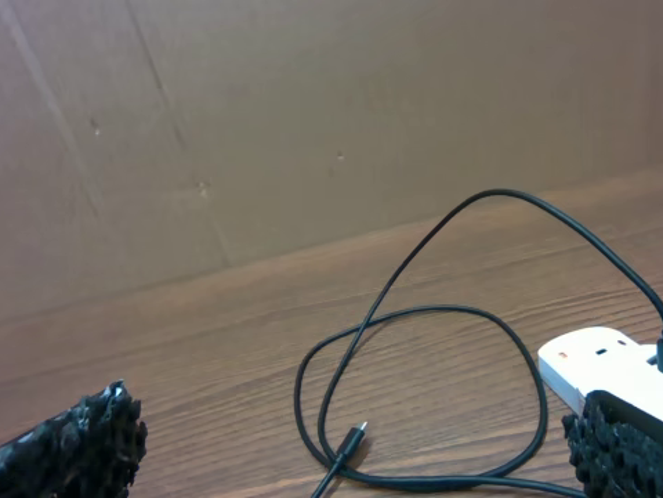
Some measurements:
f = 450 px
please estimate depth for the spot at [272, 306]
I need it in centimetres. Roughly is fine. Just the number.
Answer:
53
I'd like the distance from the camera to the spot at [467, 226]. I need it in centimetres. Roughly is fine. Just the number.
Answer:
58
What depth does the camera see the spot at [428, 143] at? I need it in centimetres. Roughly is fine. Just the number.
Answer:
59
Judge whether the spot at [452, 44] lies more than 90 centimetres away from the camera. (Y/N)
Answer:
N.
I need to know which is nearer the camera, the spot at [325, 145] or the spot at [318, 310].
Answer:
spot at [318, 310]
